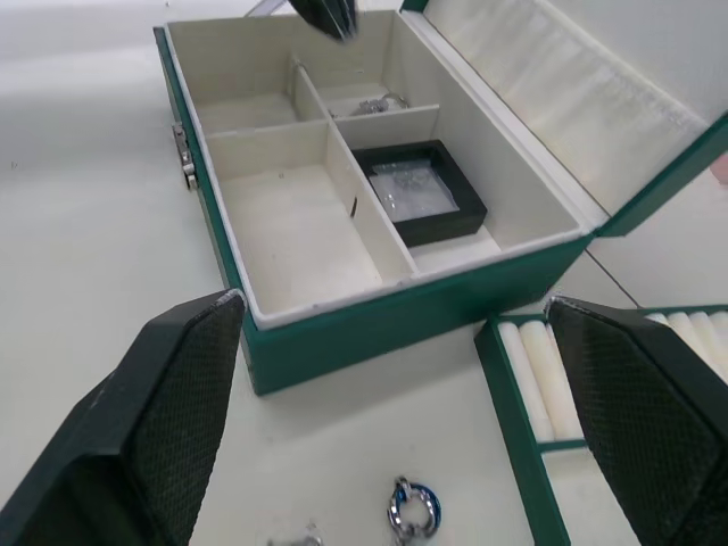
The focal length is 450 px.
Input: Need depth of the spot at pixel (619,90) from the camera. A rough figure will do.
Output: Approx. 22 cm.
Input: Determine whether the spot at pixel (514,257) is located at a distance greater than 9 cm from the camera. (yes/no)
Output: Yes.
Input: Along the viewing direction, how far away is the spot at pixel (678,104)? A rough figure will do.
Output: Approx. 20 cm.
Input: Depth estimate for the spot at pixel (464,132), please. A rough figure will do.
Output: Approx. 28 cm.
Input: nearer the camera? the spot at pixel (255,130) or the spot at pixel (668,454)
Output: The spot at pixel (668,454).
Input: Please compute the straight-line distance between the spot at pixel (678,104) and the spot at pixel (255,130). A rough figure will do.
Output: Approx. 21 cm.
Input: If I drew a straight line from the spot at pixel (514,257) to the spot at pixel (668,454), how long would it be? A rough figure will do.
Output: Approx. 14 cm.
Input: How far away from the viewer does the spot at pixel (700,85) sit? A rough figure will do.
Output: Approx. 19 cm.
